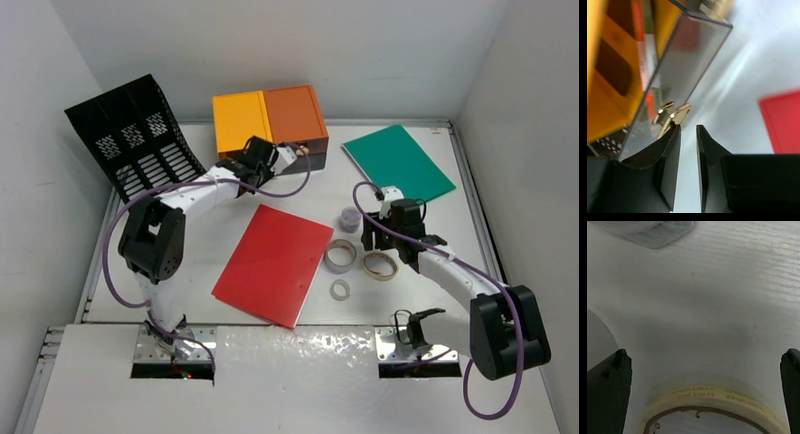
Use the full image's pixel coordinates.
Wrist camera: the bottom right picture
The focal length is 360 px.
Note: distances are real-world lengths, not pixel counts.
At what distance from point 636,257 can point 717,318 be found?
0.06 metres

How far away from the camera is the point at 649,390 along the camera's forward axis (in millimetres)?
206

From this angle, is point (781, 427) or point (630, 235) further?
point (781, 427)

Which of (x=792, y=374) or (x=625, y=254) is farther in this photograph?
(x=625, y=254)

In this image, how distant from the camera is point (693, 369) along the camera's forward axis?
0.20 m

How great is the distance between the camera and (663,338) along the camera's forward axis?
201mm

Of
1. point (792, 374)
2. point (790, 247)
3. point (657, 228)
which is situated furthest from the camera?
point (790, 247)

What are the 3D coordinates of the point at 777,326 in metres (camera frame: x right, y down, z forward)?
(0.046, -0.001, 0.191)

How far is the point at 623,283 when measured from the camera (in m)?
0.20

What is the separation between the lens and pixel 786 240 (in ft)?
0.60

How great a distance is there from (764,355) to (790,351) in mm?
56

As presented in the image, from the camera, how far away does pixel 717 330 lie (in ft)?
0.64

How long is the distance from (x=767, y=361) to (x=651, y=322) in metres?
0.07

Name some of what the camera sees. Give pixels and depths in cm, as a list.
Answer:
- masking tape roll (714, 396): 18.9 cm

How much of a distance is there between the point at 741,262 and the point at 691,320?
0.137ft

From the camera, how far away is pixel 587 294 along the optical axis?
0.20 m

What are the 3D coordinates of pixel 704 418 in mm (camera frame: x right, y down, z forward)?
(6, 50, 202)

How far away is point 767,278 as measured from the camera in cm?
18.8
